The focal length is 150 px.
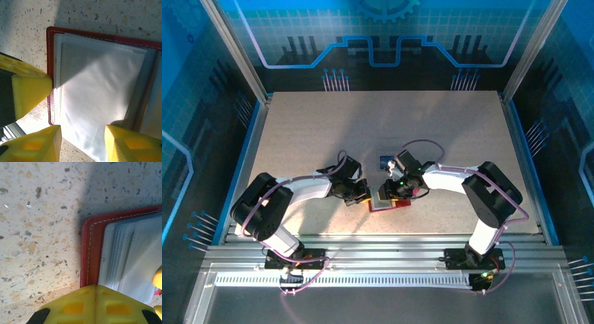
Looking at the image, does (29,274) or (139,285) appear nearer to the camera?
(29,274)

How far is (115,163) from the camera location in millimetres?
70

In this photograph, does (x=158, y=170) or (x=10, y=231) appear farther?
(x=158, y=170)

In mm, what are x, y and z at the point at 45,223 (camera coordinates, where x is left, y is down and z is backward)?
(16, -9, -67)

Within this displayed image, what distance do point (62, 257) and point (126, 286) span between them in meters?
0.057

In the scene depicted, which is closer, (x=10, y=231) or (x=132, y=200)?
(x=10, y=231)

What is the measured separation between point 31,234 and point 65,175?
1.14 inches

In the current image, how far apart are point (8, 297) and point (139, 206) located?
91 mm

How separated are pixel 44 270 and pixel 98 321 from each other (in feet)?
0.123

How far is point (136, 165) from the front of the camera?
0.076 m

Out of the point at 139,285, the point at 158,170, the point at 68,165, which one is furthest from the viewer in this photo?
the point at 139,285

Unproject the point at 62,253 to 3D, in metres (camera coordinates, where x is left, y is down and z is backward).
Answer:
(0.009, 0.005, -0.079)

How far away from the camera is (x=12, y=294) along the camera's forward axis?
7.5 centimetres

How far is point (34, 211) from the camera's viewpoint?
6.2cm

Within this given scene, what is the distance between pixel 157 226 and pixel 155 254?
2.6 centimetres

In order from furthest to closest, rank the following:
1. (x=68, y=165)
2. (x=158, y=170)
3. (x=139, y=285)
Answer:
(x=139, y=285)
(x=158, y=170)
(x=68, y=165)

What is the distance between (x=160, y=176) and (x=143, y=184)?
0.63 inches

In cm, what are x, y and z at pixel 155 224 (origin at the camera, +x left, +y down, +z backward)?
(-4.9, -1.2, -9.1)

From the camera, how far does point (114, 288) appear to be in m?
0.101

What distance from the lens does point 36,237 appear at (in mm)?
68

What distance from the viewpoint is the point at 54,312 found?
0.203 ft

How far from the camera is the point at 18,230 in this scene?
6.3 centimetres

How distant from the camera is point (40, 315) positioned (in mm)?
61
